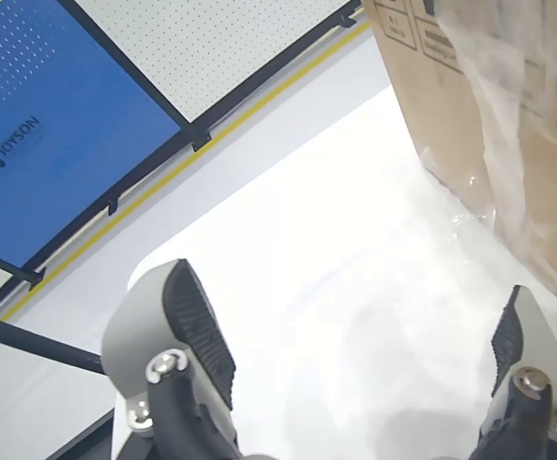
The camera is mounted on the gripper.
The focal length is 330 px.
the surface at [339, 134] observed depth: 1.1 ft
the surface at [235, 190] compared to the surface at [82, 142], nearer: the surface at [235, 190]
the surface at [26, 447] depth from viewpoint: 4.6 ft
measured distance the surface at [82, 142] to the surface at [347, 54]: 5.1 ft
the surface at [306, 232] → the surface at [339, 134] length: 0.4 ft
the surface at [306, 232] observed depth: 0.9 ft
